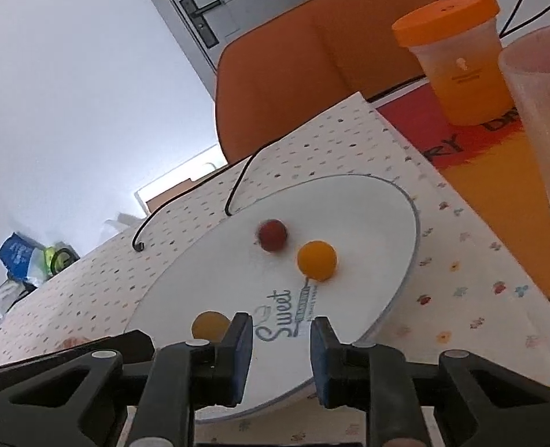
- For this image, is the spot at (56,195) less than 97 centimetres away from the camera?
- No.
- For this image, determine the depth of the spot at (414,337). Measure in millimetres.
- The camera is 200 millimetres from the spot at (414,337).
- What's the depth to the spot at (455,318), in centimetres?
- About 19.4 centimetres.
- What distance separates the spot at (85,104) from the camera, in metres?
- 1.680 metres or so.
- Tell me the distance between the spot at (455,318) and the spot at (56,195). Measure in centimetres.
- My estimate is 200.3 centimetres.
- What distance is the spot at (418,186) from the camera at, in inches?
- 12.0 inches from the camera.
